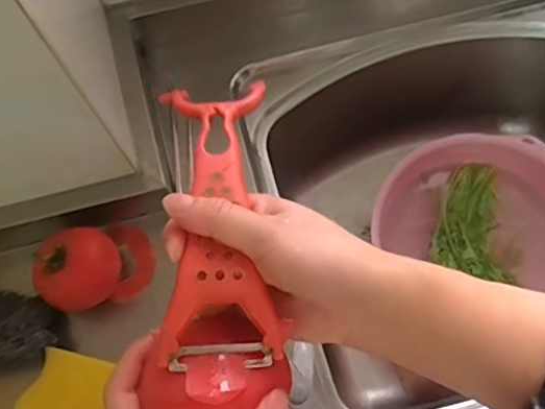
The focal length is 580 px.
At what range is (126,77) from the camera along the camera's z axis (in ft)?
1.819

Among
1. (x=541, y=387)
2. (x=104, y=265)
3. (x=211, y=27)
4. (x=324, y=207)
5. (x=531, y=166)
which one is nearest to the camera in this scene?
(x=541, y=387)

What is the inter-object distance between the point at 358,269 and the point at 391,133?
528 millimetres

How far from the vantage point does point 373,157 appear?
775 millimetres

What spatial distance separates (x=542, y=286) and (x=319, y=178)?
309mm

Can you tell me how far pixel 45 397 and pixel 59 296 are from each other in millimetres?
83

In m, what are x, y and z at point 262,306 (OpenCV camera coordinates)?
(-0.005, 0.049, 0.281)

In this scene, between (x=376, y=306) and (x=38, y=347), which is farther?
(x=38, y=347)

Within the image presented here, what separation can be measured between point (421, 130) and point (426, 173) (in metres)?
0.075

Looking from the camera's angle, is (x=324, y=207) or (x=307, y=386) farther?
(x=324, y=207)

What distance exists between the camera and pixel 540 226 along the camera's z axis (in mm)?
708

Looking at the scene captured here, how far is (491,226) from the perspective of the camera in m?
0.684

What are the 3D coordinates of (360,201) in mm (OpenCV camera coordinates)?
(117, -4, 779)

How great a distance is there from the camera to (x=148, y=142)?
0.533 metres

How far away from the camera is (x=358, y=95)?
0.772 m

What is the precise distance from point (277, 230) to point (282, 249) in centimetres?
1.0

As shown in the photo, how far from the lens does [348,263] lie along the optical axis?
271 millimetres

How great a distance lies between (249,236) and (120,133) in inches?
12.36

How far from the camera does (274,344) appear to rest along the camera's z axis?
283 millimetres

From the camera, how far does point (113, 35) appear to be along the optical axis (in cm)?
57.6

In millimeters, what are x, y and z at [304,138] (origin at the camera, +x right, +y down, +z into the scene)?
(44, -90, 792)

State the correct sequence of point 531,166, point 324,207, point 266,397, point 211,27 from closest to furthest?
point 266,397 < point 531,166 < point 324,207 < point 211,27

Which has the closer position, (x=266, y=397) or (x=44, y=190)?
(x=266, y=397)
